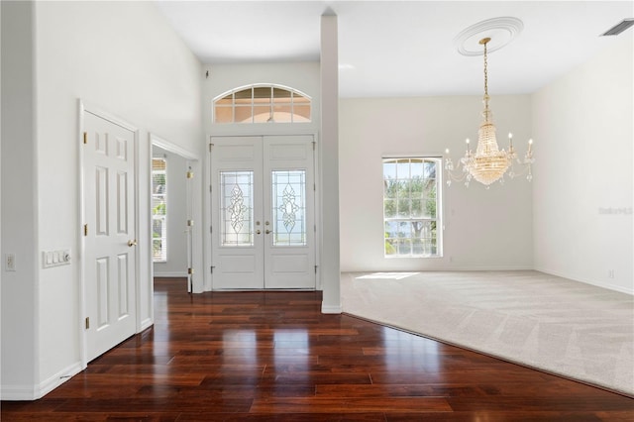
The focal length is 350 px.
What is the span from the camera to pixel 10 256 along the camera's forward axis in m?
2.34

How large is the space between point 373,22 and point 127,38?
2900 mm

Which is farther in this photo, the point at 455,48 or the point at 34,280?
the point at 455,48

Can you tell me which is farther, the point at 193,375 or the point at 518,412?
the point at 193,375

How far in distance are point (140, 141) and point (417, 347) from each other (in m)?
3.44

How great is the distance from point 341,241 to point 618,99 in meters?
4.99

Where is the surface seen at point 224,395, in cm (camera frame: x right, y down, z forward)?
(-62, 123, 235)

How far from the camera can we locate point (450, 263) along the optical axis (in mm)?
7238

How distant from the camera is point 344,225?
730 cm

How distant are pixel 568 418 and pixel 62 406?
10.2ft

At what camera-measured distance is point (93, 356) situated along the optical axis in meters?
2.95

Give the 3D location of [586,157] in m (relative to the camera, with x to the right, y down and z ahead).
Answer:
(4.44, -0.89, 5.80)

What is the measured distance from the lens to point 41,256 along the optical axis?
7.84 feet

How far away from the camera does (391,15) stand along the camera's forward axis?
4.37 meters

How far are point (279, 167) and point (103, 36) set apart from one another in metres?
2.92

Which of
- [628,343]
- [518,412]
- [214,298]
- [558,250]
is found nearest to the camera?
[518,412]

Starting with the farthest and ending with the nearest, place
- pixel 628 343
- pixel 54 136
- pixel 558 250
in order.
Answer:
pixel 558 250
pixel 628 343
pixel 54 136

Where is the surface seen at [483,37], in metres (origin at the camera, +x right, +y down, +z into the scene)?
(2.32, -2.41, 4.89)

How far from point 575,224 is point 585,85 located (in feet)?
7.59

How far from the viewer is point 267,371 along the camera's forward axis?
2.69m

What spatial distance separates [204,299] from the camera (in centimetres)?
510

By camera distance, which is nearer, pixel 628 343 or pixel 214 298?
pixel 628 343

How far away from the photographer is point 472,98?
23.9 ft
